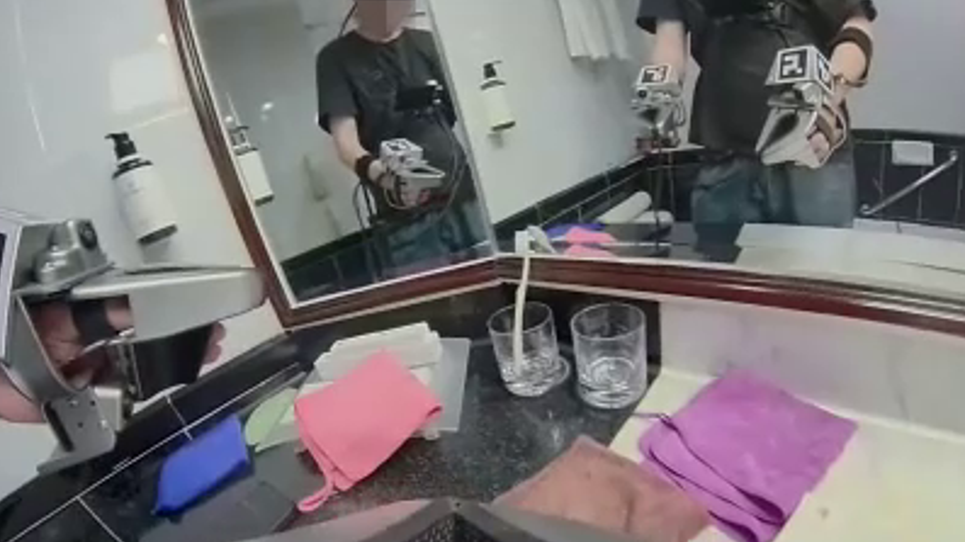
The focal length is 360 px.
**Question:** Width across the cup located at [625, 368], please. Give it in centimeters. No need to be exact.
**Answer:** 7 centimetres

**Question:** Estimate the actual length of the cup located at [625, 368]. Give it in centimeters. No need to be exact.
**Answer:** 11 centimetres

